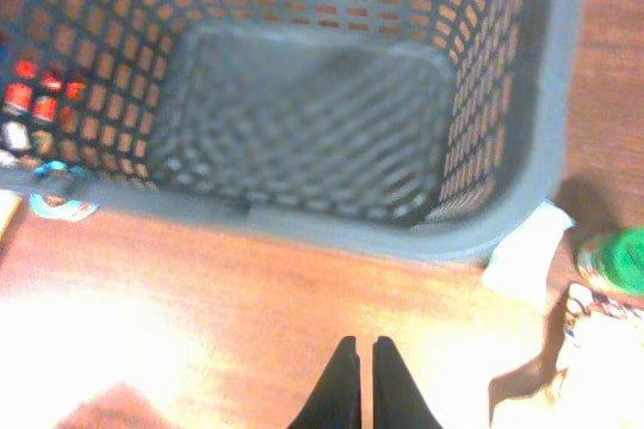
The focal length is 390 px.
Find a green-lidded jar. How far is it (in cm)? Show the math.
Position in the image: (630, 261)
Opposite edges: (631, 229), (631, 293)
Size in the image = 293 - 229 = 64 px
Real size ≈ 6.3 cm
Depth = focal length * real size / size in the image = 390 * 6.3 / 64 = 38.4 cm
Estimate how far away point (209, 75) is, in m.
0.491
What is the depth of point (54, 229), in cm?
51.0
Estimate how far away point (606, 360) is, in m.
0.417
